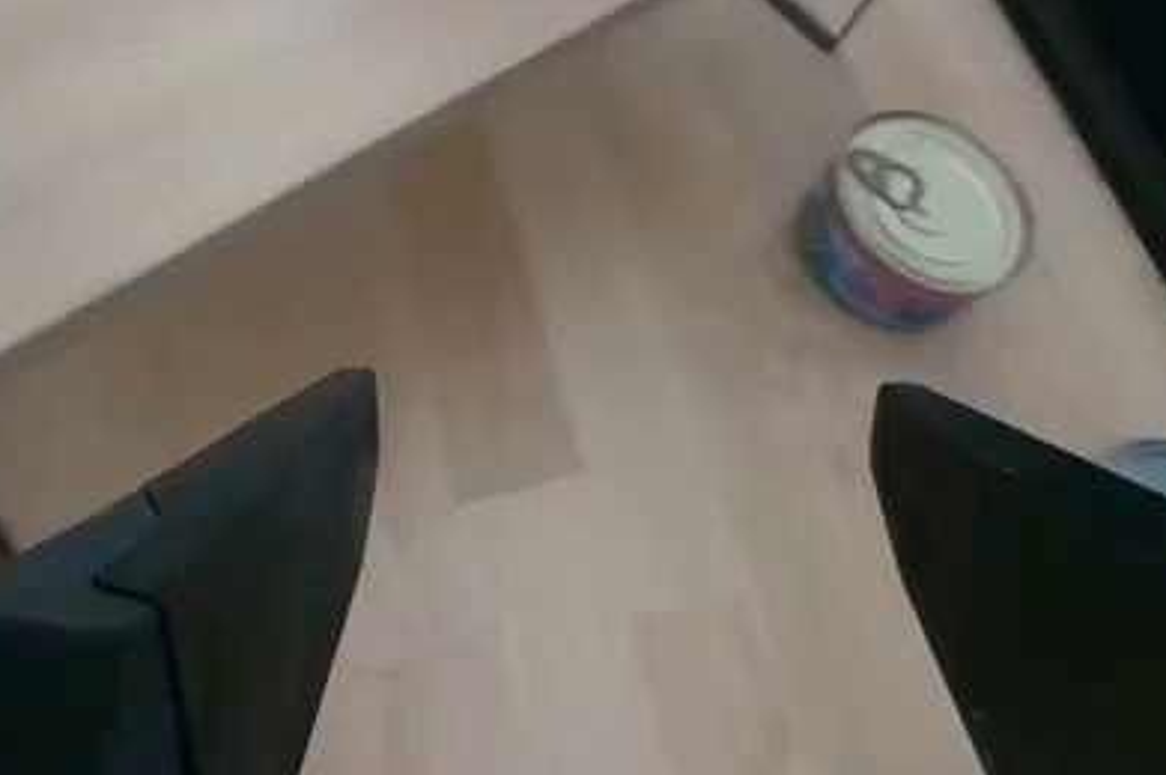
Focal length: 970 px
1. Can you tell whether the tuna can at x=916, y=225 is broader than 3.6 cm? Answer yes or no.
Yes
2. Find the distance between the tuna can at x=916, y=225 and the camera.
Looking through the camera, the tuna can at x=916, y=225 is about 37.1 cm away.
